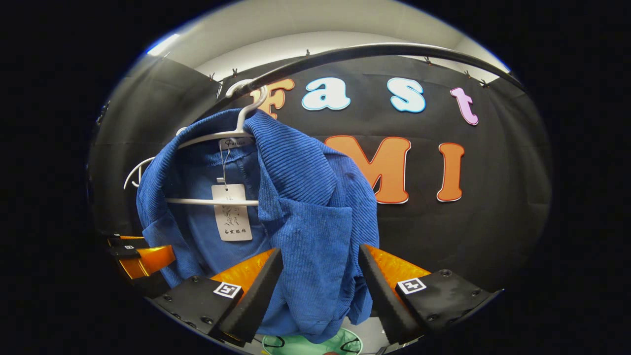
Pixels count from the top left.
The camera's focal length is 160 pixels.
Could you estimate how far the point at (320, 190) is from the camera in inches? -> 7.7 inches
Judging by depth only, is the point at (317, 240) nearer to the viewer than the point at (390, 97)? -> yes
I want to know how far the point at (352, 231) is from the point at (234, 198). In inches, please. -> 7.1 inches
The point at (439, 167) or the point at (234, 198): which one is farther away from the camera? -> the point at (439, 167)
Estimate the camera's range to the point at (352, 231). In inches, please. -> 8.7 inches
